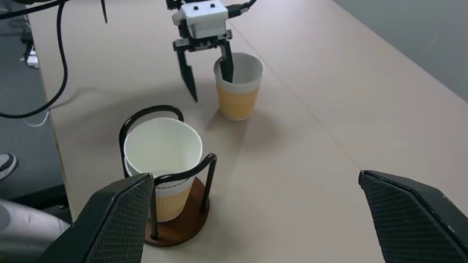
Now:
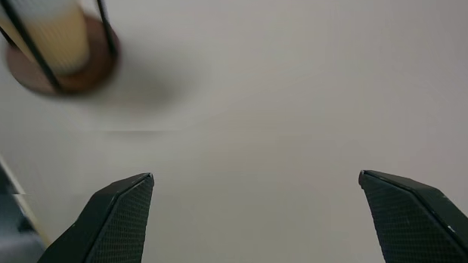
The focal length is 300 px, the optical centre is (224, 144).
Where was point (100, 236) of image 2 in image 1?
on the gripper
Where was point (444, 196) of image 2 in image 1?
on the gripper
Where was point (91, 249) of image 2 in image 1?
on the gripper
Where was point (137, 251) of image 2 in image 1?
on the gripper
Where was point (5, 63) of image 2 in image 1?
hidden
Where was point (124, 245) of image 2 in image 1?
on the gripper
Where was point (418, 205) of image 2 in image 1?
on the gripper
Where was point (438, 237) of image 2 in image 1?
on the gripper
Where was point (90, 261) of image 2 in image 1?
on the gripper
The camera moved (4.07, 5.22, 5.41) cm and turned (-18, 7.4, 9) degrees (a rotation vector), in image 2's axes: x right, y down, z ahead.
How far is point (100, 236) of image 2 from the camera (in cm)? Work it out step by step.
Same point in image 1: it moves with the camera, so can't triangulate
Depth ≈ 6.4 cm
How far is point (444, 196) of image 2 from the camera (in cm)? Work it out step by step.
Same point in image 1: it moves with the camera, so can't triangulate
Depth ≈ 7.3 cm
